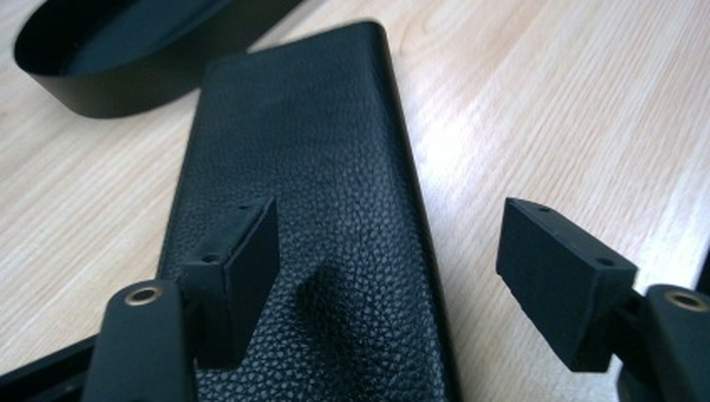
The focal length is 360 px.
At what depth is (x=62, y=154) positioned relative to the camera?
205 millimetres

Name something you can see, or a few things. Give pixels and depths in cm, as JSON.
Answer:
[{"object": "leather case", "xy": [335, 168], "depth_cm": 13.4}]

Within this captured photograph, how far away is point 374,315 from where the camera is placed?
8.9 cm

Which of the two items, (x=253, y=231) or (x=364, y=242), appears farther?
(x=364, y=242)

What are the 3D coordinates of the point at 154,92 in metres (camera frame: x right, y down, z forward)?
(-0.112, -0.061, 0.202)

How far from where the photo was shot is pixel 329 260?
0.358ft

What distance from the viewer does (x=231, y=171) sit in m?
0.145

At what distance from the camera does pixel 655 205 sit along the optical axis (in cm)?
12.1

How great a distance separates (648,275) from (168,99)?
23.5 centimetres

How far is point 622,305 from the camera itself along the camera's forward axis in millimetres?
63

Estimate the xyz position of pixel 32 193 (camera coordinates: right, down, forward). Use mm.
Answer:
(-173, -4, 193)

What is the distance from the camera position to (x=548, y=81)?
0.159 m

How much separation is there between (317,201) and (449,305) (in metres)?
0.056

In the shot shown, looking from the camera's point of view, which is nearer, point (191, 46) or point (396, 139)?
point (396, 139)

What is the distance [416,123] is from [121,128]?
16.8 cm

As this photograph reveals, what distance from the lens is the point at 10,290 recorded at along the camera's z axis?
160mm

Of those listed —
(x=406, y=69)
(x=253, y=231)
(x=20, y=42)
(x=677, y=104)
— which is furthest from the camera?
(x=20, y=42)

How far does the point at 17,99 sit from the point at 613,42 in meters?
0.361
